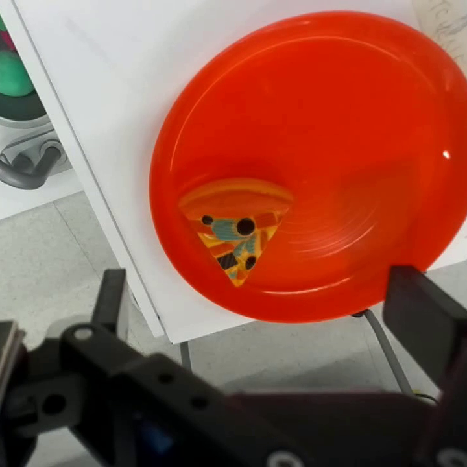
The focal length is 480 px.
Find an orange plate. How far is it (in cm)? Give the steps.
Location: (327, 109)
Opposite edges: (173, 264), (458, 67)
Size in the image = √((458 − 173)² + (264 − 67)²) = 346 px
Actual size ≈ 18.2 cm
Depth = focal length × actual size / size in the image = 480 × 18.2 / 346 = 25.2 cm
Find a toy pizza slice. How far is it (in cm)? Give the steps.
Location: (235, 209)
Opposite edges: (205, 246), (283, 188)
Size in the image = √((283 − 205)² + (246 − 188)²) = 97 px
Actual size ≈ 5.7 cm
Depth = focal length × actual size / size in the image = 480 × 5.7 / 97 = 28.2 cm
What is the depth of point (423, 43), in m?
0.23
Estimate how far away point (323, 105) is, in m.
0.26
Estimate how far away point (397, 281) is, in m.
0.15
